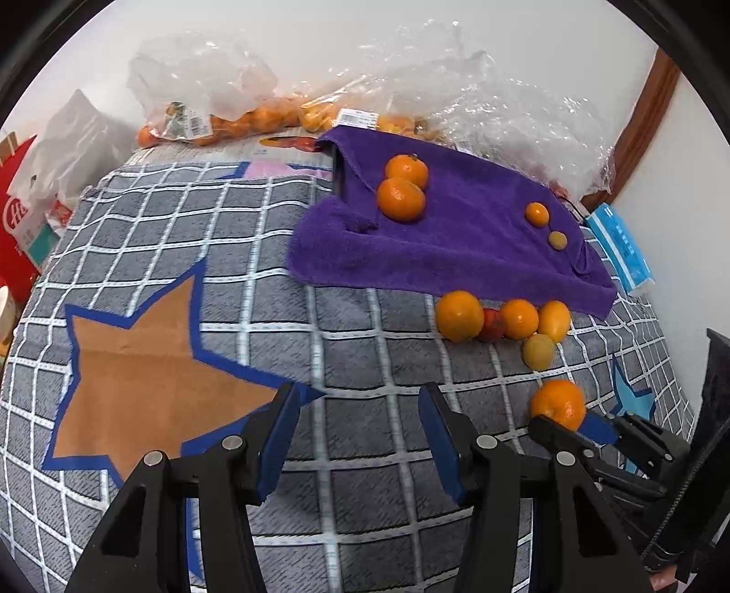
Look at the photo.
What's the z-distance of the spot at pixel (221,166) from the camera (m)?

0.240 m from the camera.

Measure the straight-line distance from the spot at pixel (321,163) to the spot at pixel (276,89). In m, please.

Straight line: 0.206 m.

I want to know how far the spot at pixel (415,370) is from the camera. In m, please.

I'd estimate 0.165 m.

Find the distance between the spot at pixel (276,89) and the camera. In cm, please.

Somewhere near 31.2 cm.

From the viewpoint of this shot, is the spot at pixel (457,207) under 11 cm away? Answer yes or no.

no

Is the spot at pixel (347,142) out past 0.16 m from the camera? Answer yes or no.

yes

